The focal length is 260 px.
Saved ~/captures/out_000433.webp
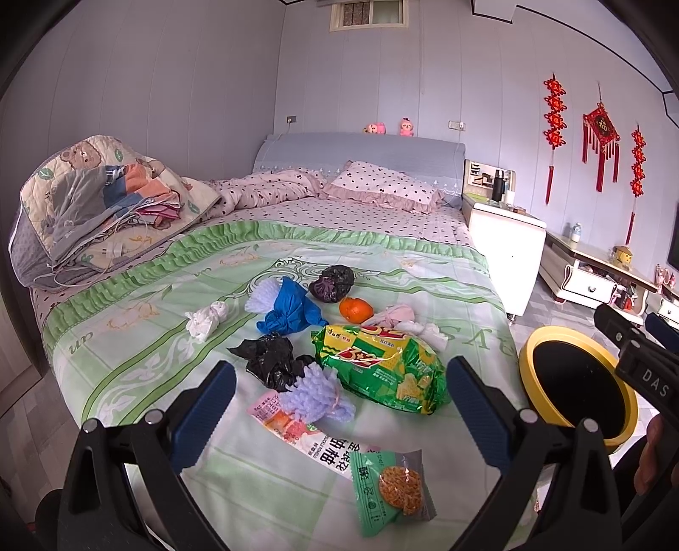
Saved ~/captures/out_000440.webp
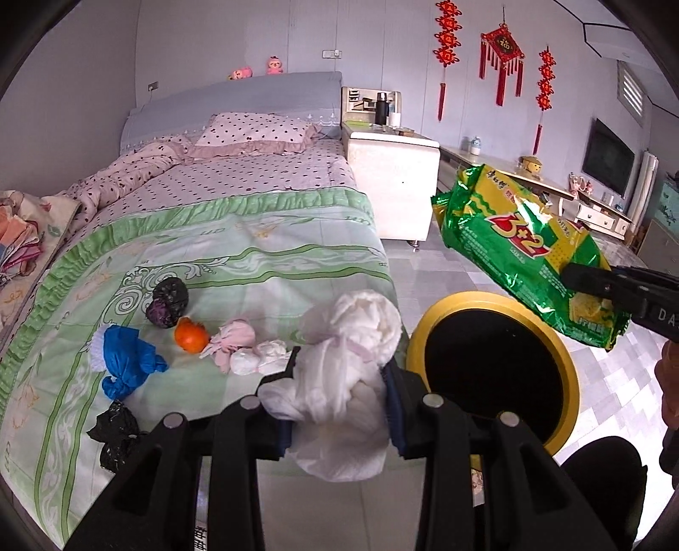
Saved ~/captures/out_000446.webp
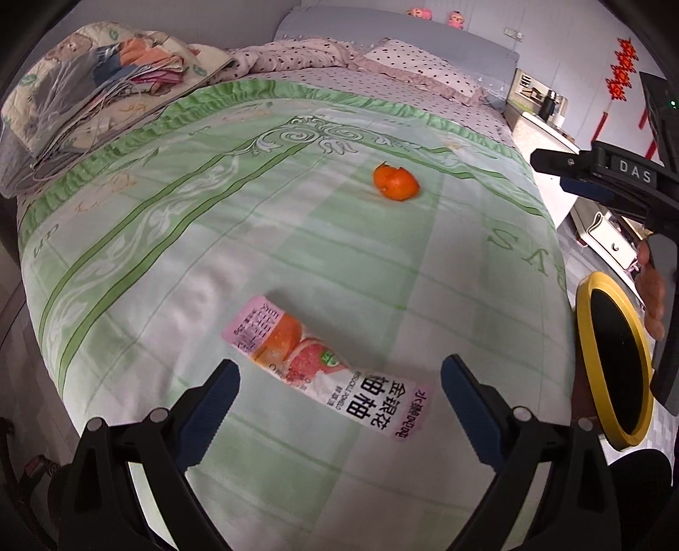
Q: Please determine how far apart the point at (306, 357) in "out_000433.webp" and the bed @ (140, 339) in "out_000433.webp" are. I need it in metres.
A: Roughly 0.287 m in a straight line.
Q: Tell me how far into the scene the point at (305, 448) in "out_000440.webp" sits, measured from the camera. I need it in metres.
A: Close to 0.082 m.
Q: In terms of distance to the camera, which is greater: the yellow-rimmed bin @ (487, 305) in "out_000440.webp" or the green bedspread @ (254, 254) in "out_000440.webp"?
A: The green bedspread, I'd say.
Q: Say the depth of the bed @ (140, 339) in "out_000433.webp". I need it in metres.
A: 0.329 m from the camera.
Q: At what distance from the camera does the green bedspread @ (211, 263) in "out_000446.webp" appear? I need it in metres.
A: About 0.208 m from the camera.
